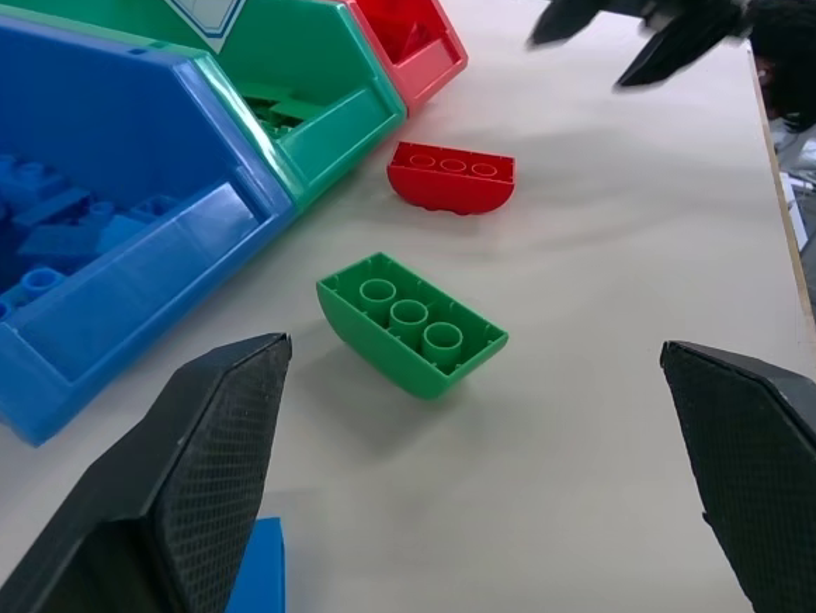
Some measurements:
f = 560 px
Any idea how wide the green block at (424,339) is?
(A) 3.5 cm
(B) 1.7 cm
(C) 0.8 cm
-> A
